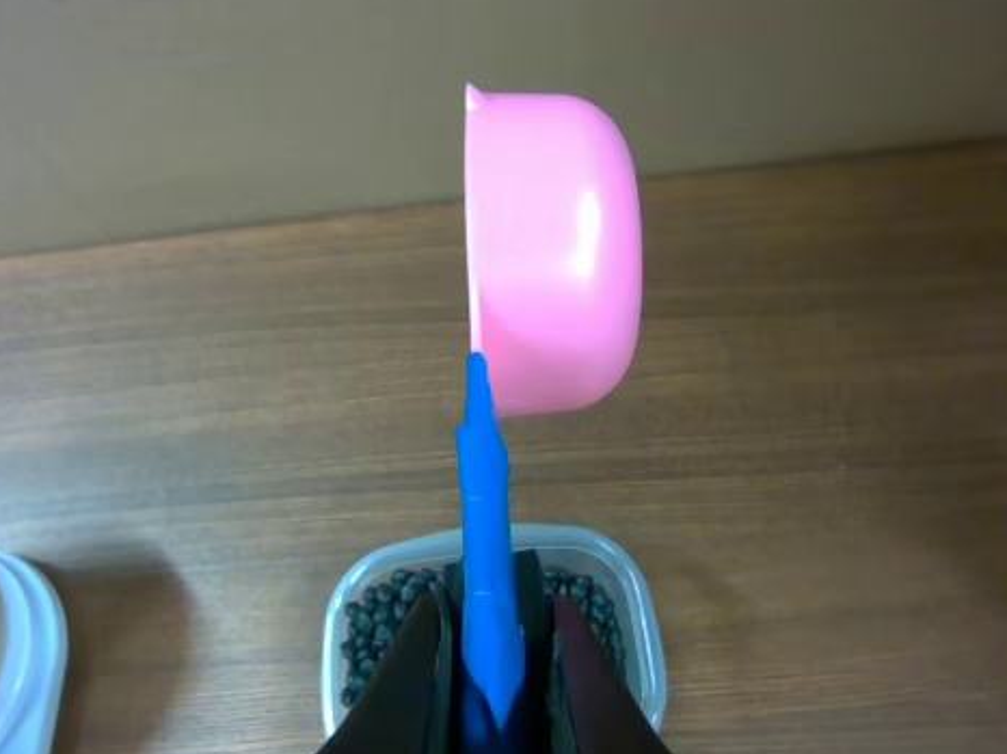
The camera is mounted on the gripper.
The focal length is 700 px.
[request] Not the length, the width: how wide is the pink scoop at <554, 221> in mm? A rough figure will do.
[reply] 33
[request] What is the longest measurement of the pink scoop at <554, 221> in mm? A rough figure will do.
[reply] 64
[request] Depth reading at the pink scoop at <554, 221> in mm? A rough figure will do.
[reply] 129
